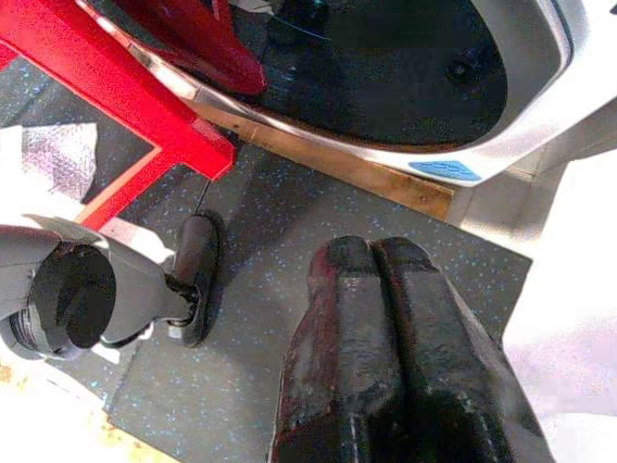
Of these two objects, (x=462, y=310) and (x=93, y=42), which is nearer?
(x=462, y=310)

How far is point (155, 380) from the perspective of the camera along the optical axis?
0.669 m

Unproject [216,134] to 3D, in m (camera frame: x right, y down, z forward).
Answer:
(-0.135, -0.143, 0.641)

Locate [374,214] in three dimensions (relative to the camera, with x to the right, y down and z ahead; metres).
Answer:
(0.095, -0.025, 0.644)

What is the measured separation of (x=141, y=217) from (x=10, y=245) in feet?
1.472

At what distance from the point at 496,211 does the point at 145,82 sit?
591 millimetres

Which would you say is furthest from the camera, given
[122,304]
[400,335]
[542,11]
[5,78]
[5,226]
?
[5,78]

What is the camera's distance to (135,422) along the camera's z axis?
26.47 inches

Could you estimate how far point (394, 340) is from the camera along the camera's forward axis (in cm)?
6.4

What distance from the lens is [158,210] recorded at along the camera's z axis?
0.693m

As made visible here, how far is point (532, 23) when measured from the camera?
0.673ft

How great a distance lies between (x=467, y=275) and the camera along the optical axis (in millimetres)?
623

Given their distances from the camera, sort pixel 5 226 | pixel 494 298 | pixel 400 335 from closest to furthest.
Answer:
pixel 400 335, pixel 5 226, pixel 494 298

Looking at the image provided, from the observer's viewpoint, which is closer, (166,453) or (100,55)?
(100,55)

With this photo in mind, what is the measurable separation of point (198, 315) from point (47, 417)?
0.331 metres

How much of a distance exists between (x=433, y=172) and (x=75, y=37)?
0.490m

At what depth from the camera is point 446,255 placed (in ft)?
2.057

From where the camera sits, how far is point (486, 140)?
1.276 feet

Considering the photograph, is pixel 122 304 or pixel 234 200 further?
pixel 234 200

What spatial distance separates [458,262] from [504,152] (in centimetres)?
19.5

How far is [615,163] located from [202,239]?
0.513 meters

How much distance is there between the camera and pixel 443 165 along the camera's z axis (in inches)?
23.69

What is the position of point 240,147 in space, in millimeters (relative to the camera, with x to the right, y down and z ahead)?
(-106, -131, 682)
